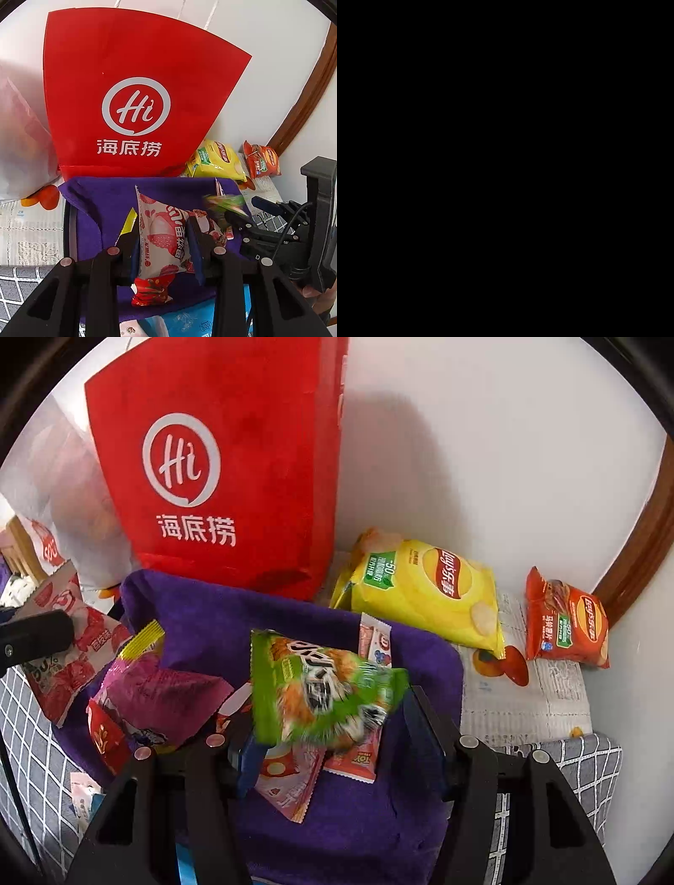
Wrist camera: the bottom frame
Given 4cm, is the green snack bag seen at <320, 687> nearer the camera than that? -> No.
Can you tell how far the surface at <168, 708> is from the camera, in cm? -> Approximately 14.3cm.
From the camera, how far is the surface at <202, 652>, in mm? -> Approximately 213mm.
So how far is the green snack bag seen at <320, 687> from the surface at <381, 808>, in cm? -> Approximately 13.3cm.
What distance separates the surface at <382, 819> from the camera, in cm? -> Approximately 14.4cm.
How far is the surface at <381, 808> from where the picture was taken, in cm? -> Approximately 14.9cm.
